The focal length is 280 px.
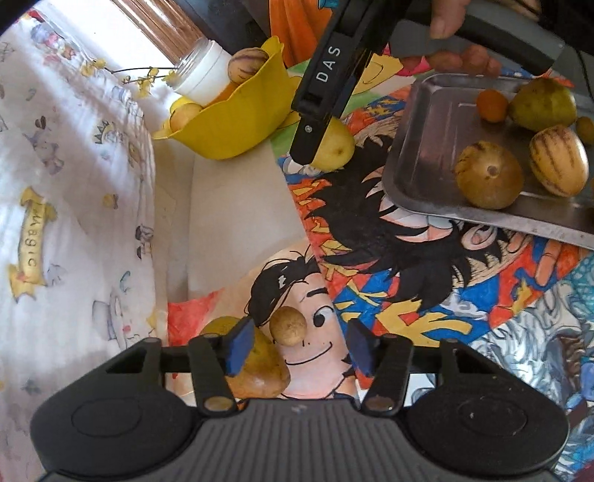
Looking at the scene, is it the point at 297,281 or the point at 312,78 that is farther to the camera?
the point at 297,281

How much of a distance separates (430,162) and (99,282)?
0.263 meters

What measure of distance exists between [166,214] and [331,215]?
20.4 cm

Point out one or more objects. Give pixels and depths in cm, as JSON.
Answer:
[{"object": "larger pear", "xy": [256, 366], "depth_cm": 15.6}, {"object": "small round fruit", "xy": [287, 326], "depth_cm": 17.9}, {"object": "tray", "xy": [426, 148], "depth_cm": 21.4}]

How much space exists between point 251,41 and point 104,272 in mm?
663

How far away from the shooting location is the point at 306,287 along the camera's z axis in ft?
0.691

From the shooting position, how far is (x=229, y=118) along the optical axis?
276 millimetres

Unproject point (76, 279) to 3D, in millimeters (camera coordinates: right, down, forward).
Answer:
(-128, 13, 119)

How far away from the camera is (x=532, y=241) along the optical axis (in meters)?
0.136

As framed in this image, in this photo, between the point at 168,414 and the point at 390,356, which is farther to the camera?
the point at 390,356

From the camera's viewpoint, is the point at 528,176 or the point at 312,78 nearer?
the point at 312,78

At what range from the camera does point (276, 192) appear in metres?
0.284

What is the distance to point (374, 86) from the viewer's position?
29.2cm

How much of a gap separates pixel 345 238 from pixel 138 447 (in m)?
0.196

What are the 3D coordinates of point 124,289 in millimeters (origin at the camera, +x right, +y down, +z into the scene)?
(-135, 24, 180)

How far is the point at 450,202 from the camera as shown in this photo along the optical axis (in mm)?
181

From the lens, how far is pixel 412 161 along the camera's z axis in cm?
21.4

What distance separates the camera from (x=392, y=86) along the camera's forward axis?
274 mm
